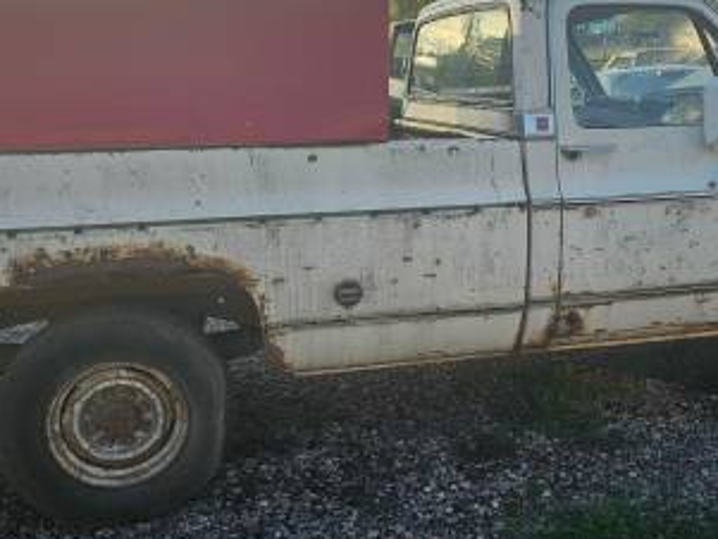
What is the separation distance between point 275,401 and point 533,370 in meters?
1.38

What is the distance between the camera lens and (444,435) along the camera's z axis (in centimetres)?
439

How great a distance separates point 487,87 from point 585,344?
130cm

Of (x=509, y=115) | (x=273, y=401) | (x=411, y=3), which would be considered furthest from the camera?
(x=411, y=3)

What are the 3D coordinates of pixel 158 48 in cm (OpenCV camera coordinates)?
(-71, -79, 346)

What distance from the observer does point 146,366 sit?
11.9ft

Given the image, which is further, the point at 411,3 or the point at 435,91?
the point at 411,3

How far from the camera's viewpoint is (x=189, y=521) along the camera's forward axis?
12.3 feet

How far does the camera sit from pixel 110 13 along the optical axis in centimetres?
341

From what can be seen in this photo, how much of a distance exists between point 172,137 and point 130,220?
13.5 inches

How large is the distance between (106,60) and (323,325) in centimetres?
126

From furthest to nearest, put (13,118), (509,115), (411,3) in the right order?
(411,3), (509,115), (13,118)

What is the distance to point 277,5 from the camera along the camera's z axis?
353 centimetres

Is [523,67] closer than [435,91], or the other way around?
[523,67]

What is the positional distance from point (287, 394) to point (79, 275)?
1.76 metres

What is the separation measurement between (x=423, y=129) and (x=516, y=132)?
3.27 ft

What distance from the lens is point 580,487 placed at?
3800 millimetres

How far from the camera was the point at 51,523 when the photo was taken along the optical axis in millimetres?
3801

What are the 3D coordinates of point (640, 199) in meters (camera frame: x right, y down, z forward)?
(1.22, -0.31, 3.93)

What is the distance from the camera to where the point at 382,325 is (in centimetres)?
382

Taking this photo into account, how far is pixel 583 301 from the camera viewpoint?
3986 mm

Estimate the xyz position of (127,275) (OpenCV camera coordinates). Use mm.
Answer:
(-844, 21, 3596)
